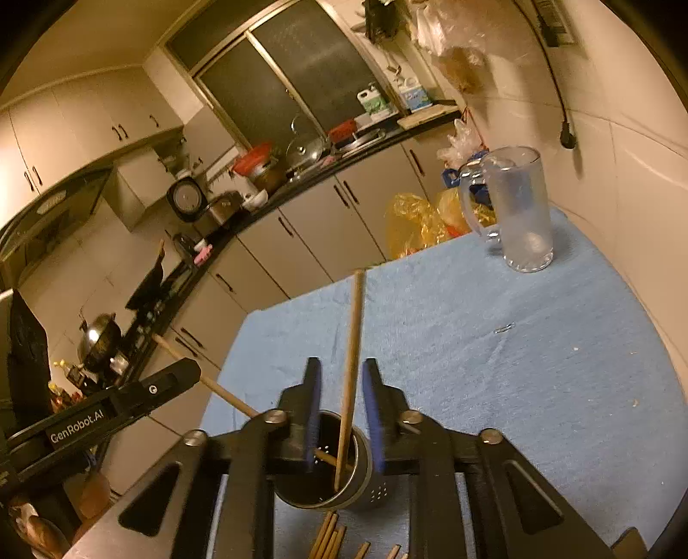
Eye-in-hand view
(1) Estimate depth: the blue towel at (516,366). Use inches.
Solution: 8.7 inches
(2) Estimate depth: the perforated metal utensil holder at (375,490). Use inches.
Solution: 6.8 inches
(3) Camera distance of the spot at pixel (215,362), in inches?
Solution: 44.4 inches
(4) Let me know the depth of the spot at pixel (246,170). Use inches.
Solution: 60.8 inches
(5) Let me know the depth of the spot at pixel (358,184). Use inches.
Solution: 48.6 inches
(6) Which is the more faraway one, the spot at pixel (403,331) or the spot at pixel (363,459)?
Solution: the spot at pixel (403,331)
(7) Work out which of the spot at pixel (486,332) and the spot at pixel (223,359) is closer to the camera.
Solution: the spot at pixel (486,332)
